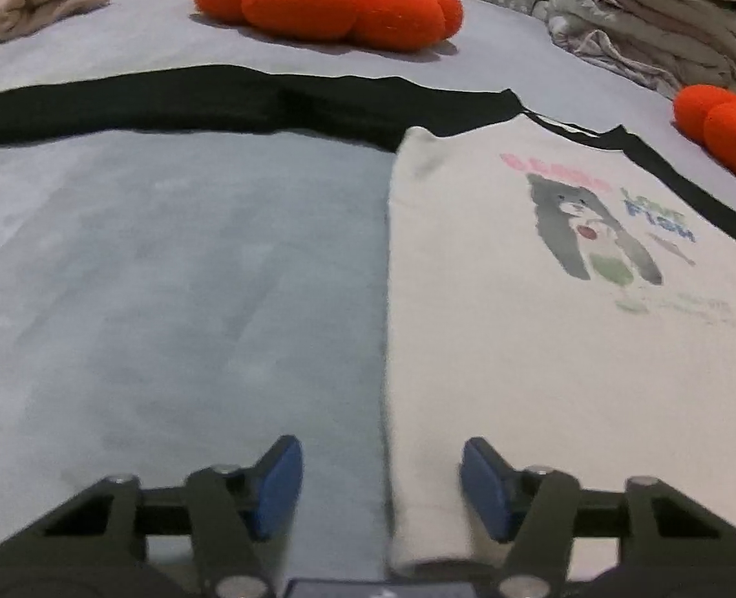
1. the camera and the spot at pixel [440, 271] less than 0.4 meters apart?
Yes.
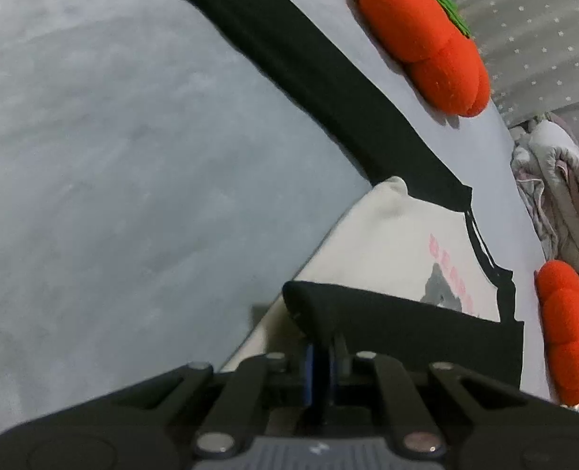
2. the camera and the spot at pixel [421, 50] less than 0.3 meters apart?
No.
